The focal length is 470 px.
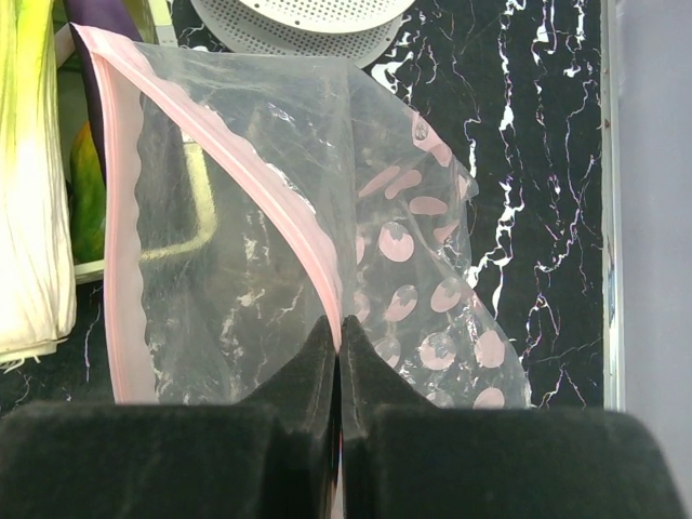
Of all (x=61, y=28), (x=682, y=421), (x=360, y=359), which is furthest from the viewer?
(x=682, y=421)

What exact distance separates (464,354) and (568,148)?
11.55 inches

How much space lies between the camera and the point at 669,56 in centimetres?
48.4

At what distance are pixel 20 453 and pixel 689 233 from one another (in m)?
0.527

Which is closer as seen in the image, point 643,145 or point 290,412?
point 290,412

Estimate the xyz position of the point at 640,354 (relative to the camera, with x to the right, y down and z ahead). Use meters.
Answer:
(0.294, 0.095, 0.465)

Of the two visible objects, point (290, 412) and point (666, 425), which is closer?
point (290, 412)

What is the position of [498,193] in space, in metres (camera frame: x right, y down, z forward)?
(0.142, -0.062, 0.437)

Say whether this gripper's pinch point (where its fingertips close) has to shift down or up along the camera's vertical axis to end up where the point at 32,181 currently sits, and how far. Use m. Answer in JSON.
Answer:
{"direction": "up", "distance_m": 0.058}

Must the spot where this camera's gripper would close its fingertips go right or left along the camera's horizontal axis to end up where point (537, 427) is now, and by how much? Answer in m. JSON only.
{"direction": "right", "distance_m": 0.016}

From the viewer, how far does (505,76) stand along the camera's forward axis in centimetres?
46.1

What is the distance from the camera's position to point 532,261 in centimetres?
43.4

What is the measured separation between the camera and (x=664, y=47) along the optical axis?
49.2 cm

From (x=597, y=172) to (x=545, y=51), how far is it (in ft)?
0.443

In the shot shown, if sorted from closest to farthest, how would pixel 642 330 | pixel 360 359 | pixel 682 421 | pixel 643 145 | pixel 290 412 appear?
pixel 290 412 → pixel 360 359 → pixel 682 421 → pixel 642 330 → pixel 643 145

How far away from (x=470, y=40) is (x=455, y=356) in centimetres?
33.1

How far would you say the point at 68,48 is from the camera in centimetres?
30.8

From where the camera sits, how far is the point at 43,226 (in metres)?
0.220

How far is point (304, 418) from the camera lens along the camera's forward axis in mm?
73

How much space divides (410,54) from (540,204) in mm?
187

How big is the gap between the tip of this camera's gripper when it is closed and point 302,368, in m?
0.050

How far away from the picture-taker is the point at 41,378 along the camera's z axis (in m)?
0.315

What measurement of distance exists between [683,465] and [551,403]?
0.126 meters

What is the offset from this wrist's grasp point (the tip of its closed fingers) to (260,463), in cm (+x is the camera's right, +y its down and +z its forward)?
(-0.4, -0.5, -11.5)

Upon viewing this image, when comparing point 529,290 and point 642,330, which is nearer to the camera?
point 529,290

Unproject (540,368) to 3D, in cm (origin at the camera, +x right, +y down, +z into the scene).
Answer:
(17.4, 9.7, 41.8)

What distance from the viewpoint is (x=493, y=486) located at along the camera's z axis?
0.031 meters
